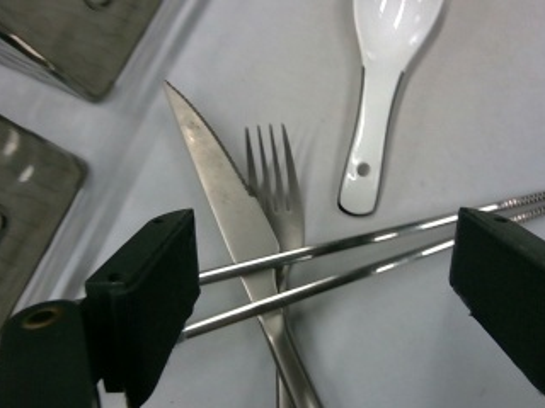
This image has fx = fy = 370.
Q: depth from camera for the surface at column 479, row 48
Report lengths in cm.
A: 17.6 cm from the camera.
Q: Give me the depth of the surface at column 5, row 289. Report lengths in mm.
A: Approximately 174 mm.
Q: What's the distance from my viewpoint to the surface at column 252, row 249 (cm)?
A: It's roughly 16.1 cm from the lens.
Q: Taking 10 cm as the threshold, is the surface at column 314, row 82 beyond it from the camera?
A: Yep
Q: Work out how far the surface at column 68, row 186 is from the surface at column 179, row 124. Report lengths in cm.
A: I get 6.4 cm.
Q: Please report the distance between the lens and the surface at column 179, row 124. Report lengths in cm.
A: Its depth is about 17.5 cm.
